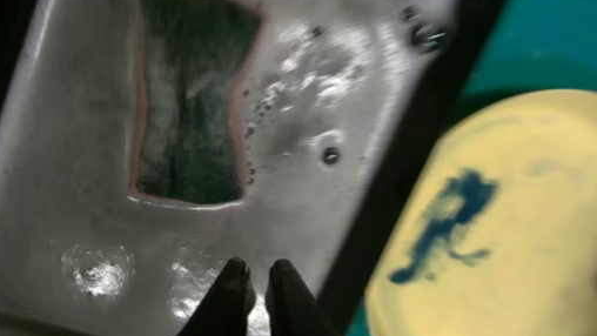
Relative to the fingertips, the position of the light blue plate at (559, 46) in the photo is higher.
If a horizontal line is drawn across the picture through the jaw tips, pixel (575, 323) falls below it.
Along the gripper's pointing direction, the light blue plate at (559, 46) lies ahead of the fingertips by 5.2 inches.
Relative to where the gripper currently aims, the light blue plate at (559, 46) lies 6.3 inches to the right and 1.2 inches up.
